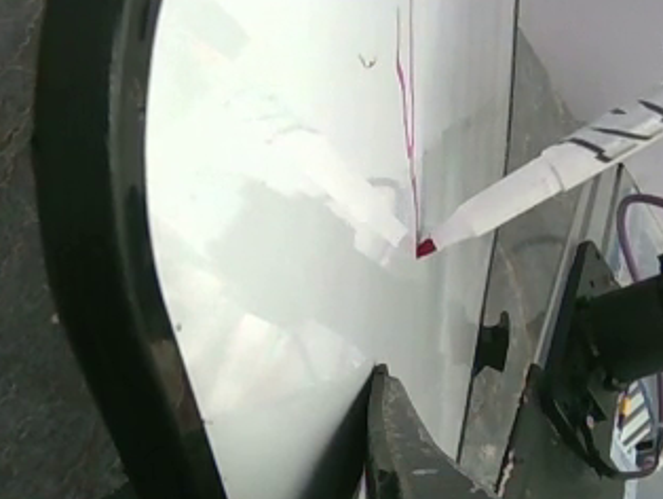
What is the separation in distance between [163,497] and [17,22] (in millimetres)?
268

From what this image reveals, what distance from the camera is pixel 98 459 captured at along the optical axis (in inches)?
10.12

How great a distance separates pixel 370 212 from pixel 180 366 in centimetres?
7.8

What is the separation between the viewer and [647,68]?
0.770 metres

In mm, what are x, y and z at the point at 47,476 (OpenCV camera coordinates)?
(-85, 68, 241)

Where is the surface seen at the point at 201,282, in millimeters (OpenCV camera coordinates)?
(-13, 3, 80)

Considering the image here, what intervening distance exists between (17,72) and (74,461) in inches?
5.40

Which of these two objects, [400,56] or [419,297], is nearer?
[400,56]

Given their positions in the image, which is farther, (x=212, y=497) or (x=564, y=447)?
(x=564, y=447)

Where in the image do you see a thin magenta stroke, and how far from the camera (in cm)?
(408, 79), 17.3 cm

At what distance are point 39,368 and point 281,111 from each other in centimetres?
18.1

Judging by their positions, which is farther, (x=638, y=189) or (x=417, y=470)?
(x=638, y=189)

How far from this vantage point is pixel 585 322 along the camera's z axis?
0.569 meters

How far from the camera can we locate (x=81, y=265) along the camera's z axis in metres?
0.065

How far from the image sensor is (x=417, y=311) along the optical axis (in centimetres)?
19.4

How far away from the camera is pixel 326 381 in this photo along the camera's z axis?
4.70 inches

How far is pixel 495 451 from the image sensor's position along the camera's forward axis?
44.2 centimetres

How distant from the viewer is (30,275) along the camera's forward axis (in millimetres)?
263
